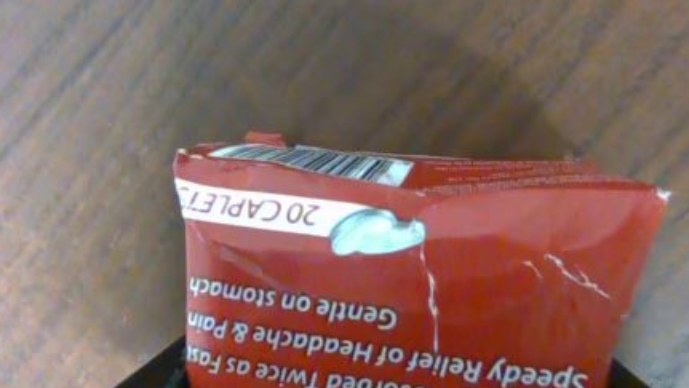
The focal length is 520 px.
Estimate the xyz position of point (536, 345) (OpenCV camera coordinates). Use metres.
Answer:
(0.025, 0.020, 0.067)

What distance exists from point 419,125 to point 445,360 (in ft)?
0.158

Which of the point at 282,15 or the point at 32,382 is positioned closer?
the point at 282,15

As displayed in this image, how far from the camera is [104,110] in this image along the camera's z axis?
0.392 ft

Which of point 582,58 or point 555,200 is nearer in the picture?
point 555,200

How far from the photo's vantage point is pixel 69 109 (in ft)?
0.400

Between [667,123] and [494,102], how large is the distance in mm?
31

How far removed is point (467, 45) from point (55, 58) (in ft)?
0.304

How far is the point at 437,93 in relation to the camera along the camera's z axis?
0.327 feet

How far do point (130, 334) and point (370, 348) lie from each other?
75 millimetres

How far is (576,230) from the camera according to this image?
6.4 centimetres

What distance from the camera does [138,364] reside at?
12.2 centimetres

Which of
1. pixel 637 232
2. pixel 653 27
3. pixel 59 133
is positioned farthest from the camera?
pixel 59 133

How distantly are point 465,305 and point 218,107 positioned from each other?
0.070 metres

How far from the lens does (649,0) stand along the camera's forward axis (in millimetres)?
88

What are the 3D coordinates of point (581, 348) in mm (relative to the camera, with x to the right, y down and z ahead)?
(31, 20, 66)

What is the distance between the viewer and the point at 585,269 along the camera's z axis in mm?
65

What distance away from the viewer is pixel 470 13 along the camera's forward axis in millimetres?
97

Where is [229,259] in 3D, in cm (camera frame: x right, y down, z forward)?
(-1.5, 0.9, 7.1)

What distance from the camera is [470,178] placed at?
0.071 metres

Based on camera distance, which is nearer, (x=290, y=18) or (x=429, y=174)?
(x=429, y=174)

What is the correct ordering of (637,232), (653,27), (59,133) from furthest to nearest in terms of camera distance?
(59,133) → (653,27) → (637,232)
